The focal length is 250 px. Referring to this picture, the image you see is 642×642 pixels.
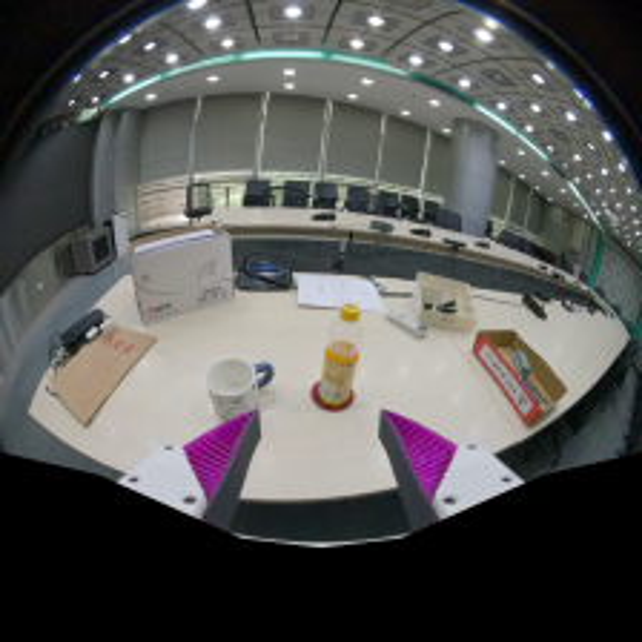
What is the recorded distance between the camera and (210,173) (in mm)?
4129

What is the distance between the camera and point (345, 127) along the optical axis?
4.313 m

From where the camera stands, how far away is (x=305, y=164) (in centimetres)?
463.5

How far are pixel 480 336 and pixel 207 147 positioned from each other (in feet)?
18.029

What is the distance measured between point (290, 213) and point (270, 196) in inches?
98.57

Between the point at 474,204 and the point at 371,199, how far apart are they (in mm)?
2412

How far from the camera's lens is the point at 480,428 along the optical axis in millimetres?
438

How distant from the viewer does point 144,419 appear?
1.238 ft

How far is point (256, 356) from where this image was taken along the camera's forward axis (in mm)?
584

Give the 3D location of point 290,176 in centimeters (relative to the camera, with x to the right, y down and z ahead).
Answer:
(-65.1, -307.7, 470.3)

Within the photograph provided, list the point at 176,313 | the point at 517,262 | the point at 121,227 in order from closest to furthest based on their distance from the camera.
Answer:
the point at 176,313 → the point at 517,262 → the point at 121,227

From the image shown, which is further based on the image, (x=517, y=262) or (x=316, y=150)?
(x=316, y=150)

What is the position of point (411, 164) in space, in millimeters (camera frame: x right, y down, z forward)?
(2279, -3941, 5153)

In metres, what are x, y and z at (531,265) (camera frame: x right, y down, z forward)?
(2.832, -0.742, 2.384)

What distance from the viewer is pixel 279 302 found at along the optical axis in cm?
81.0

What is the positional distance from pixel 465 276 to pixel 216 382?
3923 mm

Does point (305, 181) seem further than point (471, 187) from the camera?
Yes

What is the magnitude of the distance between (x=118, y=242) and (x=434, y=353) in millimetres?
4574

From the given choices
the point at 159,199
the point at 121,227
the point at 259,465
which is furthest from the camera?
the point at 159,199

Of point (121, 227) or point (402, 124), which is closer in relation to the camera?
point (121, 227)

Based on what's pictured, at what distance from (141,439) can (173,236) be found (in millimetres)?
610

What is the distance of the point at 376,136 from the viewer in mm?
4562

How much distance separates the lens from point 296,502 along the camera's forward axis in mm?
319
